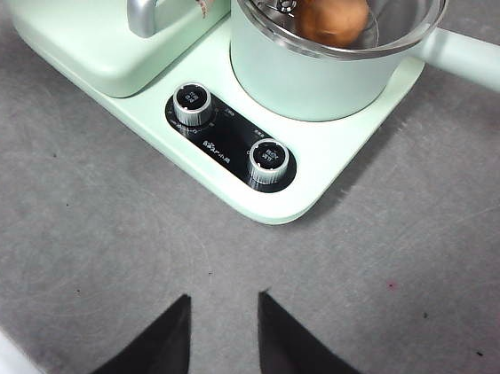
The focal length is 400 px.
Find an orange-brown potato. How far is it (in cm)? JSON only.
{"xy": [331, 22], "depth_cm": 31.1}
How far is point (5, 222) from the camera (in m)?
0.382
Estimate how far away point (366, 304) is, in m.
0.358
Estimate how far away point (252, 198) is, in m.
0.334
